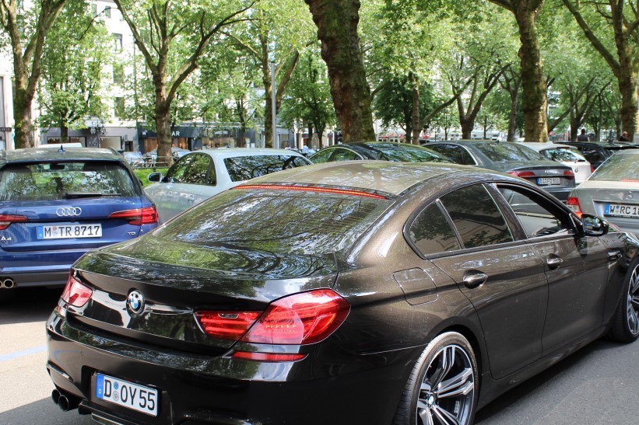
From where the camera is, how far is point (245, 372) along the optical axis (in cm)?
315

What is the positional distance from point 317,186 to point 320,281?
1152mm

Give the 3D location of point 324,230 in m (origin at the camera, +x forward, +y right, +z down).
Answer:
(3.81, 0.02, 0.09)

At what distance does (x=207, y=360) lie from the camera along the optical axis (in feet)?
10.6

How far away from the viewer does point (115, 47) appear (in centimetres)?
6305

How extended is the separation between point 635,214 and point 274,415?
20.5 ft

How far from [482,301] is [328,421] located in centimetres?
116

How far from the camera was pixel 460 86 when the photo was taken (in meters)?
53.1

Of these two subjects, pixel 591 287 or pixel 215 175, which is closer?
pixel 591 287

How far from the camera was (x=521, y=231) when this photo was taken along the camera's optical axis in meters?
4.58

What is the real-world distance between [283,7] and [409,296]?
100 feet

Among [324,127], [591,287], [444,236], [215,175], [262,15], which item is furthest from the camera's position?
[324,127]

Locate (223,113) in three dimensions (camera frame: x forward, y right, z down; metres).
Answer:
(67.84, -8.13, -8.50)

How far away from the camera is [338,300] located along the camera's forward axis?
3281 millimetres

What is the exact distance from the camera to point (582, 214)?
18.1 feet

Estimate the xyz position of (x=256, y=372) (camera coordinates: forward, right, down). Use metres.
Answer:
(3.14, -0.25, 0.65)

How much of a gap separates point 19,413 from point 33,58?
25.0 m

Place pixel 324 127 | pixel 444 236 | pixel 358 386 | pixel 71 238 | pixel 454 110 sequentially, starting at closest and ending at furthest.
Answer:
1. pixel 358 386
2. pixel 444 236
3. pixel 71 238
4. pixel 324 127
5. pixel 454 110

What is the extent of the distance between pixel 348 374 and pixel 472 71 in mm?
49941

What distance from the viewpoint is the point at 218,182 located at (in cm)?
955

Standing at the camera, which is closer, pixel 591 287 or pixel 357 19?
pixel 591 287

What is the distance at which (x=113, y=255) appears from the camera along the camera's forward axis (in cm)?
393
